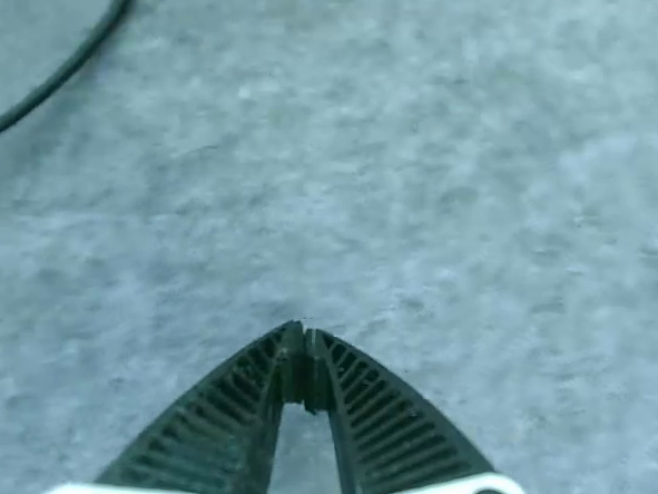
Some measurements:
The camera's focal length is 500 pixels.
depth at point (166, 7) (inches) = 5.9
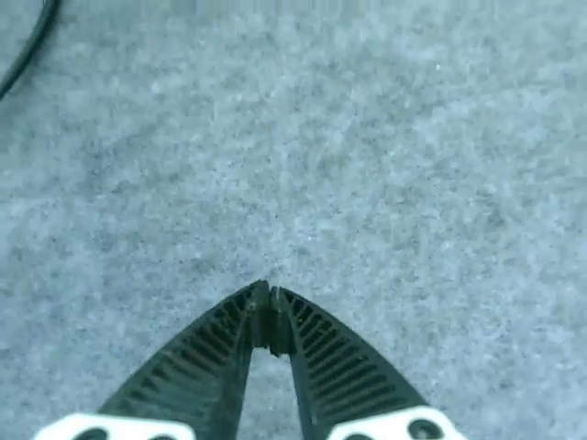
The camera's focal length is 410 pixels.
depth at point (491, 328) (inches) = 5.2
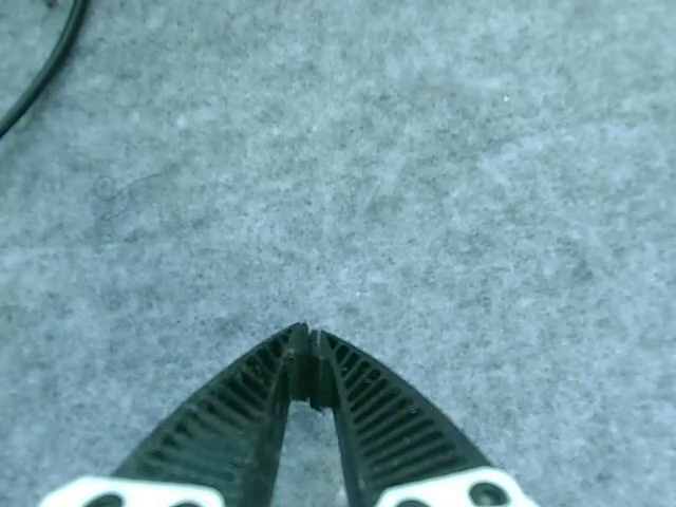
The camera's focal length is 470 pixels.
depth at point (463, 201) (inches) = 5.2
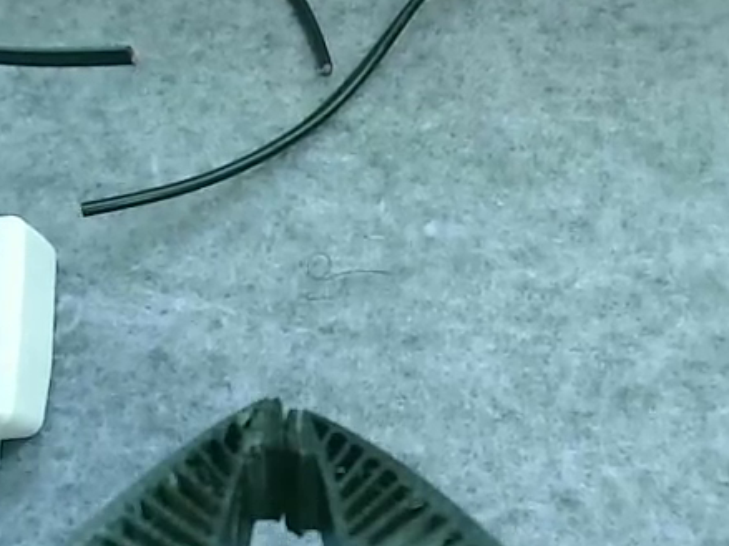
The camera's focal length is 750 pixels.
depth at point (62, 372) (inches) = 7.0
